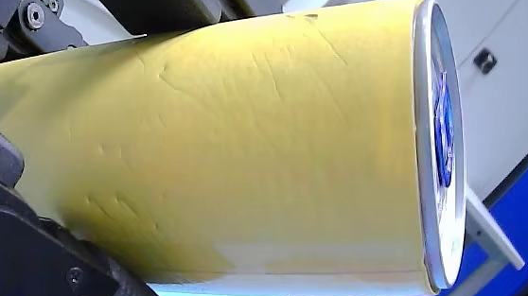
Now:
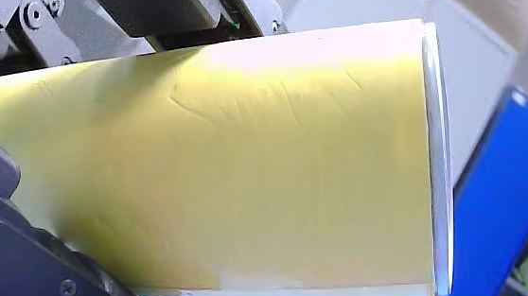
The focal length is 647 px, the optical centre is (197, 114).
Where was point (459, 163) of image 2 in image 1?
out of view
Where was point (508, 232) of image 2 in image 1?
out of view
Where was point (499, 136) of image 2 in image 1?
out of view
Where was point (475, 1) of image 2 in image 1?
out of view
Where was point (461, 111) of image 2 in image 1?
out of view
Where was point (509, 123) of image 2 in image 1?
out of view
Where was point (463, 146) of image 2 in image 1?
out of view
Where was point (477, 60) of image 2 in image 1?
out of view
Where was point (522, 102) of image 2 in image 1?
out of view
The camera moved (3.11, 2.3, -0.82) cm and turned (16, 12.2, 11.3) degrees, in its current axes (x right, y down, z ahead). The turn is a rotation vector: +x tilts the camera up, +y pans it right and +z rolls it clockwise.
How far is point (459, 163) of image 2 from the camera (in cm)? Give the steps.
In image 1: out of view, so can't triangulate
Depth ≈ 261.7 cm
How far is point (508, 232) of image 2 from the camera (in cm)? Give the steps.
In image 1: out of view, so can't triangulate
Depth ≈ 262.2 cm
